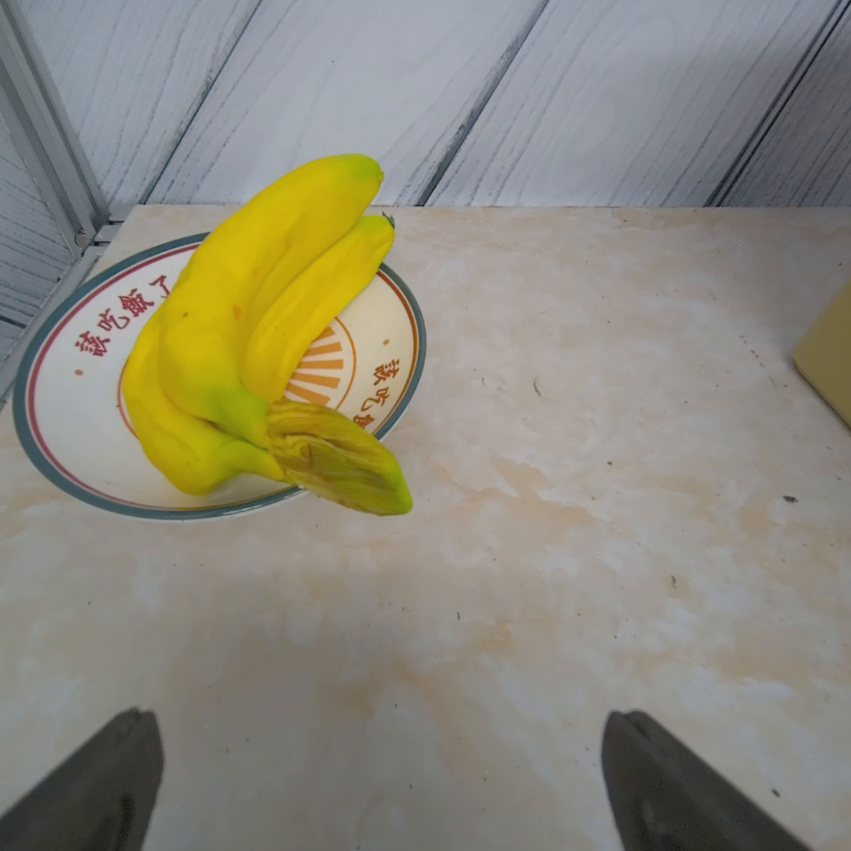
claw alignment to the plate at pixel (356, 374) ... left 0.4 centimeters; up 1.0 centimeters
Cam view up-or-down from the tool axis for the banana at pixel (332, 281) ... up
forward reach from the gripper tips to the banana at pixel (332, 281) ... 19.1 centimeters
remaining stroke from the gripper tips to the plate at pixel (356, 374) ... 17.5 centimeters
